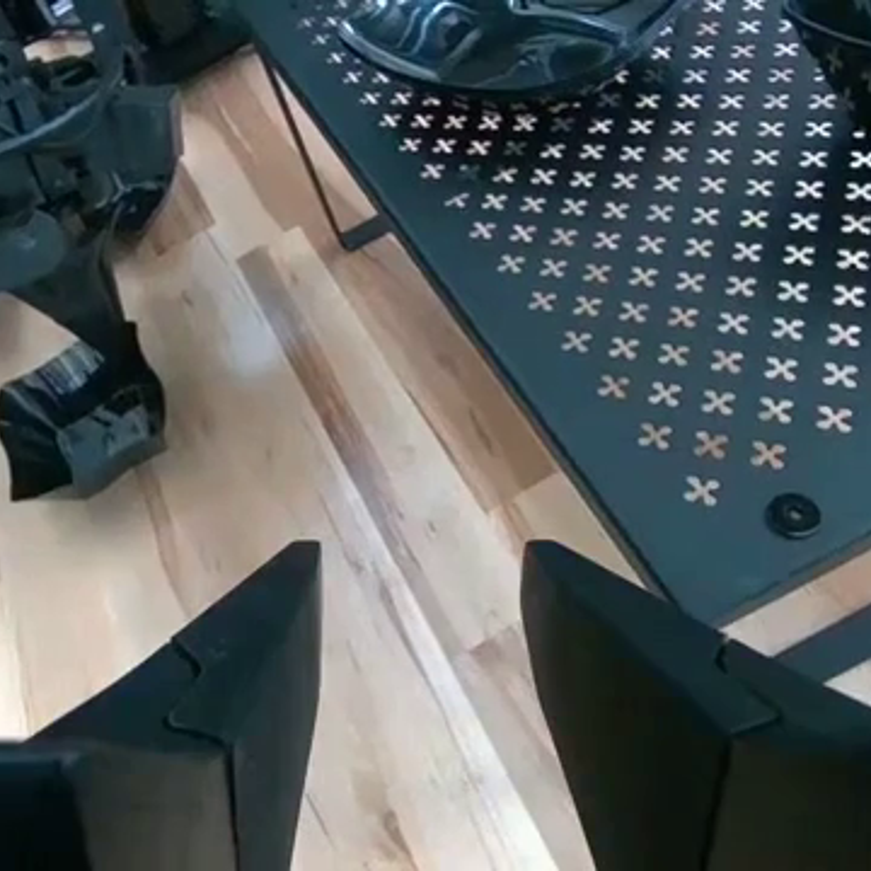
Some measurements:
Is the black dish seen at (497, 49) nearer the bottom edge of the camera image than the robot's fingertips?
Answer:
No.
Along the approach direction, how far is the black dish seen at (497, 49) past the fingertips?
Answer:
That'd be 16.4 centimetres.
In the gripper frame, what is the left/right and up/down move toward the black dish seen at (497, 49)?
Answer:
Move the gripper 3.1 centimetres to the right and 8.2 centimetres up.
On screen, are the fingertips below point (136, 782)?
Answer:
No.
